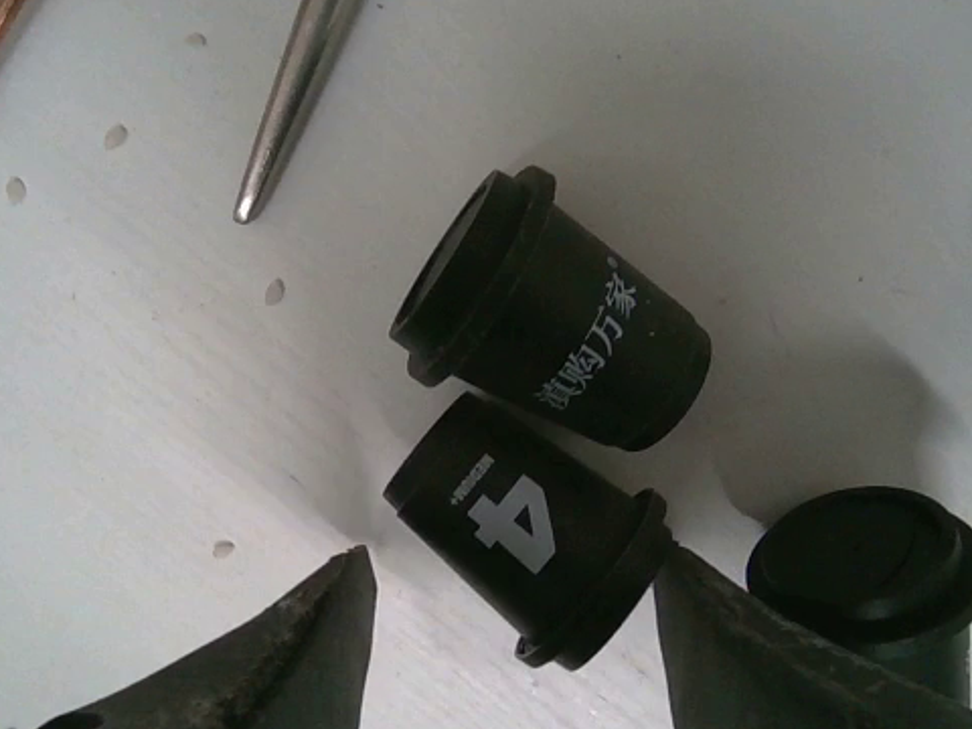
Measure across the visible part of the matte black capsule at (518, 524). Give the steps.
Real span ~ 4.3 cm
Endpoints: (416, 447), (631, 609)
Span in pixels = sqrt((631 - 416)**2 + (609 - 447)**2) = 269 px
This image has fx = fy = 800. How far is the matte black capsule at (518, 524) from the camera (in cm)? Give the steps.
Distance from the camera = focal length * real span / span in pixels = 800 * 4.3 / 269 = 12.8 cm
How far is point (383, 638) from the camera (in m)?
0.167
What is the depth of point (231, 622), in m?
0.169
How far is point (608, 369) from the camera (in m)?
0.114
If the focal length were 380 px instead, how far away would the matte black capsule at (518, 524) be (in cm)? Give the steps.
Distance from the camera = focal length * real span / span in pixels = 380 * 4.3 / 269 = 6.1 cm
